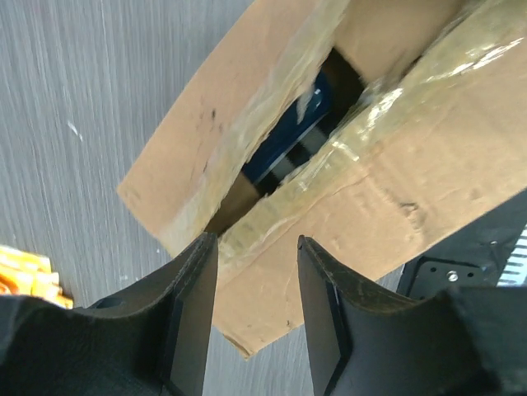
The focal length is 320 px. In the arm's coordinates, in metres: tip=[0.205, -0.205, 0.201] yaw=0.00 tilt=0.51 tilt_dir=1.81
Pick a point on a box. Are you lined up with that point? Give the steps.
Box: pixel (432, 156)
Where the gripper would land: (282, 148)
Offset right in the picture ≈ 0.085 m
Offset up in the picture ≈ 0.033 m, after correcting for the viewing angle (in raw pixels, the point is below the landing spot)
Picture right, in the arm's axes = (cos(yaw), sin(yaw)) = (cos(0.00), sin(0.00)) = (1.000, 0.000)
Picture up, in the arm's axes = (-sin(yaw), cos(yaw)) = (0.000, 1.000)
Move = offset right × picture right + offset up × picture up = 0.085 × (1.000, 0.000) + 0.033 × (0.000, 1.000) = (0.085, 0.033) m
New position = tip + move = (0.205, -0.205) + (0.085, 0.033) = (0.290, -0.172) m
Distance to move = √(0.085² + 0.033²) = 0.091 m
Lined up (within 0.02 m)? 0.091 ≥ 0.02, so no
